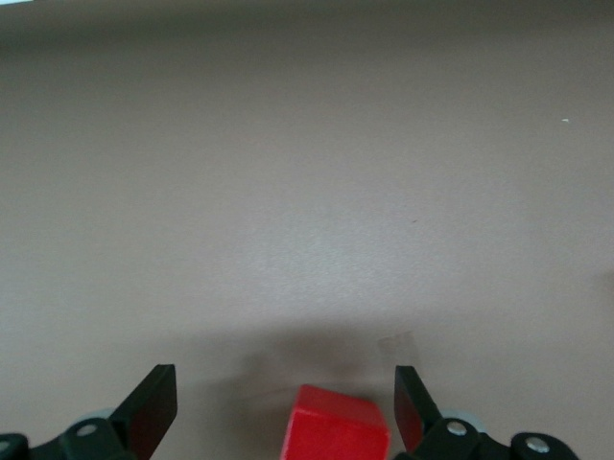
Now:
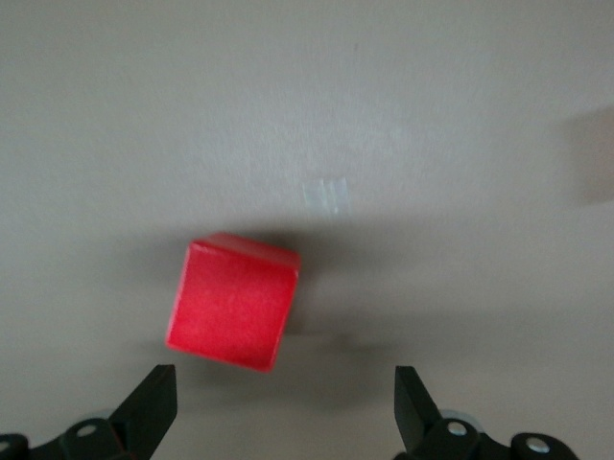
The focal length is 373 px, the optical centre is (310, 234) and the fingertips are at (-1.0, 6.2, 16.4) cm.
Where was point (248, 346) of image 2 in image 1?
out of view
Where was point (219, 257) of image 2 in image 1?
[318, 420]
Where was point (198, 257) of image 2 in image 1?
[300, 421]
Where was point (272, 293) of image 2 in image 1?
[368, 453]
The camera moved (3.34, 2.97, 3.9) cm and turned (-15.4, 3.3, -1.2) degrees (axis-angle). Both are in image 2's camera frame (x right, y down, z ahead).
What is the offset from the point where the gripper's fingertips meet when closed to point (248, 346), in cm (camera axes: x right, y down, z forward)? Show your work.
In image 1: out of view, so can't triangulate
Estimated depth: about 16.4 cm
Right of the camera = (x - centre x) * depth / focal length = (248 - 310) * 16.4 / 373 = -2.7 cm
Down from the camera = (y - centre y) * depth / focal length = (346 - 234) * 16.4 / 373 = 4.9 cm
From the fingertips = (right, down, depth) - fingertips = (-2.7, 4.9, 16.4) - (-1.0, 6.2, 16.4) = (-1.7, -1.3, 0.0) cm
Is that point where the fingertips would close? maybe
